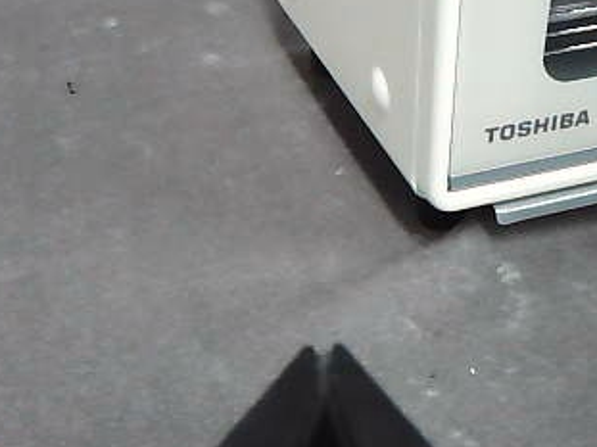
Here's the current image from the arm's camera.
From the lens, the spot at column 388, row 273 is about 12.9 inches away.
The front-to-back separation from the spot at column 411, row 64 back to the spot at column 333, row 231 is 2.4 inches.
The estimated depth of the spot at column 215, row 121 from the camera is 16.7 inches.
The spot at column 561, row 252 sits 13.1 inches from the camera.
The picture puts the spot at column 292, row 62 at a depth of 18.7 inches.
